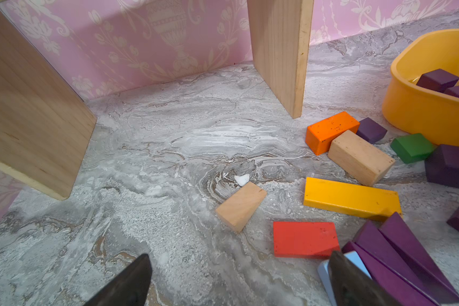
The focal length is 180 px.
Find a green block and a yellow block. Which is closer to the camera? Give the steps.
Green block: at (413, 148), depth ≈ 21.4 cm
Yellow block: at (368, 202), depth ≈ 18.6 cm
Depths: 18.6 < 21.4
Answer: yellow block
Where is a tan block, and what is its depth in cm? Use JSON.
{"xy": [355, 155], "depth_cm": 20.4}
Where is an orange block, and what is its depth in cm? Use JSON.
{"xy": [323, 131], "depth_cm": 23.3}
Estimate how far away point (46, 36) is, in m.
0.396
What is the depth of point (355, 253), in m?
0.150
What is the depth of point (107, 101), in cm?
44.5
